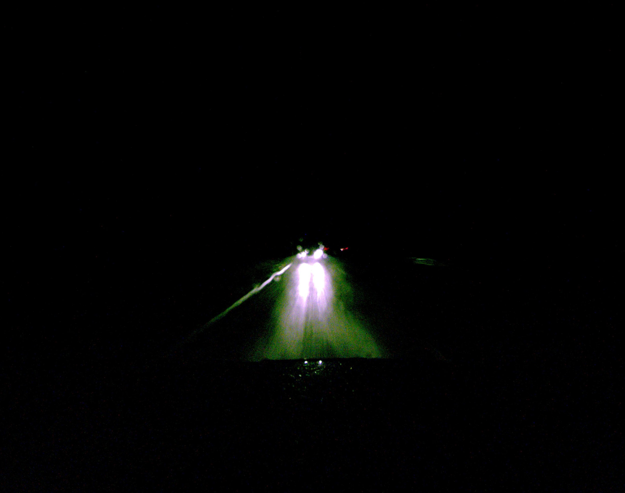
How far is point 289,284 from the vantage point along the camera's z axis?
9.92 meters

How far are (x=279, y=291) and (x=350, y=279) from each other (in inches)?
154

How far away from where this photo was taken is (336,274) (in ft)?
43.1

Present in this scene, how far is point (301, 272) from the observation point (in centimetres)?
1413

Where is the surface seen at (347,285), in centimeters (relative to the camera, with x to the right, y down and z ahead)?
(143, 154, 931)

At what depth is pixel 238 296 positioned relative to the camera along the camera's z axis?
22.2ft

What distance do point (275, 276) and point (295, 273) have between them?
2175 mm

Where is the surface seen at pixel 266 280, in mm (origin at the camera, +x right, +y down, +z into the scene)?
(-2241, 1473, 10311)

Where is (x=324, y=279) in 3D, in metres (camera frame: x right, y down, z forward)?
(0.54, 1.54, 11.18)

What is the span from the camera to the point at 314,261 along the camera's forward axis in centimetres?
2461

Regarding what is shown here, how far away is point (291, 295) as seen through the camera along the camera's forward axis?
7748 mm

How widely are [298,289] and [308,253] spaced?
15680 millimetres

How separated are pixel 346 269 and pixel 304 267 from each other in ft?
12.7

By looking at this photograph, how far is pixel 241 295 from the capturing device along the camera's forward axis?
23.4 ft

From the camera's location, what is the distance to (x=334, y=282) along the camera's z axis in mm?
10010

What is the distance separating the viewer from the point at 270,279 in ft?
35.0
